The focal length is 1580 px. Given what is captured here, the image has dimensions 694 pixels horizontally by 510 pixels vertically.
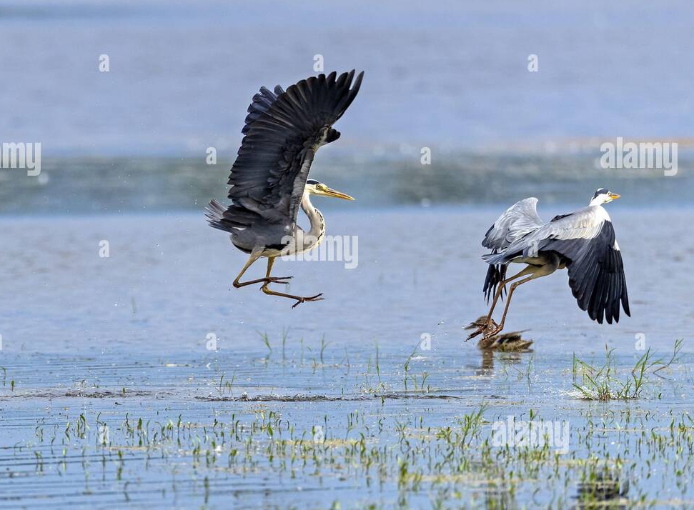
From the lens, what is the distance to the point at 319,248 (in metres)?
18.4

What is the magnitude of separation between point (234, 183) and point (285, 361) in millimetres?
1861

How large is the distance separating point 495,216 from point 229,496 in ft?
50.0

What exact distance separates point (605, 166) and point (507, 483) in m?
21.3

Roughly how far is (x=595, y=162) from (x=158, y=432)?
851 inches

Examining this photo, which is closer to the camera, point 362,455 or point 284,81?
point 362,455

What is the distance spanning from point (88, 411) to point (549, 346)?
15.0ft

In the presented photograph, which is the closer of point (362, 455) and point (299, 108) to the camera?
point (362, 455)

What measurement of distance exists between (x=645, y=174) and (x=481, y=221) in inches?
254

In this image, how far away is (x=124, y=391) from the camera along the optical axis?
37.5ft

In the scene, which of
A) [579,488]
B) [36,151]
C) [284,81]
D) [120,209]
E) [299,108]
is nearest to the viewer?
[579,488]

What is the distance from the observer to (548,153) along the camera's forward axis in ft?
107

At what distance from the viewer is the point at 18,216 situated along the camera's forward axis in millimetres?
23479

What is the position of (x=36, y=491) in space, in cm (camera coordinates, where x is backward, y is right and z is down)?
(-840, -166, 127)

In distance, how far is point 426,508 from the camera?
8.04 metres

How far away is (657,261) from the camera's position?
18317mm

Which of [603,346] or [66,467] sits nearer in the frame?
[66,467]

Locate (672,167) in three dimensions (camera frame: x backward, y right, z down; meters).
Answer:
(-28.53, 5.86, -1.57)

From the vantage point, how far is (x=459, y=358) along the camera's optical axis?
13.0m

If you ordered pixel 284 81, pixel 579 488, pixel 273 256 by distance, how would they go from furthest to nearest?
pixel 284 81 → pixel 273 256 → pixel 579 488

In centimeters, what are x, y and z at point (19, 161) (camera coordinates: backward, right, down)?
(-3070, -638, -183)

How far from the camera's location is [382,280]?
17210 mm

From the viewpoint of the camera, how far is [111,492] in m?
8.39
